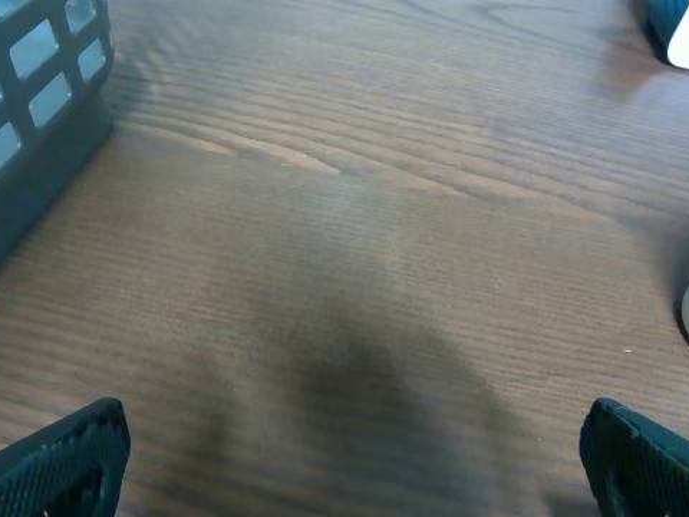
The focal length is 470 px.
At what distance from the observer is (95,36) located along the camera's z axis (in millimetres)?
211

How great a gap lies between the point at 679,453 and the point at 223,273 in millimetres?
178

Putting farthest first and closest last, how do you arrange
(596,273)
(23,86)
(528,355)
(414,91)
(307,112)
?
(414,91) > (307,112) > (596,273) > (528,355) > (23,86)

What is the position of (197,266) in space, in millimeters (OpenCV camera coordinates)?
(-66, 4, 211)

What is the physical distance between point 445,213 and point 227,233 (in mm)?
113

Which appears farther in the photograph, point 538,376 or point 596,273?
point 596,273

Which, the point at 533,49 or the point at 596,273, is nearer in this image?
the point at 596,273

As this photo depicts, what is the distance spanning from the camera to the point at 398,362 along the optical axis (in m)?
0.193

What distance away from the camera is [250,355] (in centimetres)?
18.8

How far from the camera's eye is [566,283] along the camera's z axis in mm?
229

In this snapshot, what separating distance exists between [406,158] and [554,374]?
0.142 metres

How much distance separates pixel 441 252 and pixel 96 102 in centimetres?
18.6

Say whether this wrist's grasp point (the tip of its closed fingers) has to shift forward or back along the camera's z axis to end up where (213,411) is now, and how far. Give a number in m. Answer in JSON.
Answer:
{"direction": "forward", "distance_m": 0.078}

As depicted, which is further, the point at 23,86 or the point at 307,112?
the point at 307,112

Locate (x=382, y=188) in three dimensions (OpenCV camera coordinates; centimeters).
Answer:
(2.1, -3.8, 25.5)

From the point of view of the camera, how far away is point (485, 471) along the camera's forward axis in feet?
0.558

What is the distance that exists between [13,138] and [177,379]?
11.0 centimetres

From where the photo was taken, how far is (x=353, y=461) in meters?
0.168

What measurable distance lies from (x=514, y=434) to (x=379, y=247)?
10.2cm

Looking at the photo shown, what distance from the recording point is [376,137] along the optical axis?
0.282m

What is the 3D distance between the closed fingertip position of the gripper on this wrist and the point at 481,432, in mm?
104

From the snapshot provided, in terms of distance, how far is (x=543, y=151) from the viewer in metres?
0.292

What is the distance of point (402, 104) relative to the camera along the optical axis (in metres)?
0.306

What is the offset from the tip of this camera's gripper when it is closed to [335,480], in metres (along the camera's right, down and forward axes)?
(-0.004, 0.044, 0.068)

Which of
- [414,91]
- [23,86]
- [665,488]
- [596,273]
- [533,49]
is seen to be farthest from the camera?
[533,49]

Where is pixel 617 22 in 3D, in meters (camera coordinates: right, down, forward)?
(0.254, -0.219, 0.423)

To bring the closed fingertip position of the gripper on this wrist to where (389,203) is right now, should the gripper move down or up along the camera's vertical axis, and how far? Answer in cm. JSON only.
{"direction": "up", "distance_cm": 6.3}
